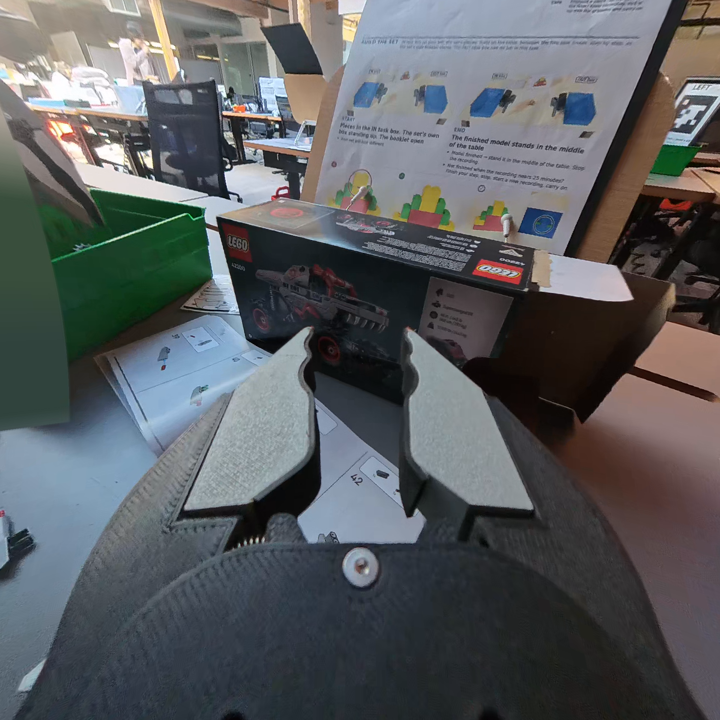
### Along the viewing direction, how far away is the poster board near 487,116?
~29.5 centimetres.

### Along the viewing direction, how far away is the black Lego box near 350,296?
~24.7 centimetres.

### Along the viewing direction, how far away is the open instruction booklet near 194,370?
~30.4 centimetres.

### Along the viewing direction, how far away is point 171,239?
~38.3 centimetres.

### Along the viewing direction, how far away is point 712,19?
~380.6 centimetres.

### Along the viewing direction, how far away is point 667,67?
~372.6 centimetres.

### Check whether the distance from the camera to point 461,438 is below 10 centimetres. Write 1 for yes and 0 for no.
1

